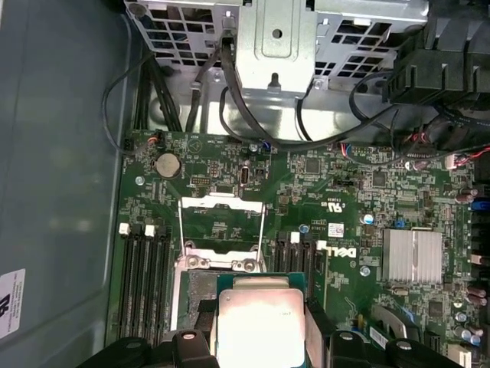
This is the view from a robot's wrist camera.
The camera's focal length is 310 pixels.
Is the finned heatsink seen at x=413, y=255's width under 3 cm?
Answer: No.
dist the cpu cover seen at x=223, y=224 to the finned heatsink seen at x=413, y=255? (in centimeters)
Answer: 15.7 cm.
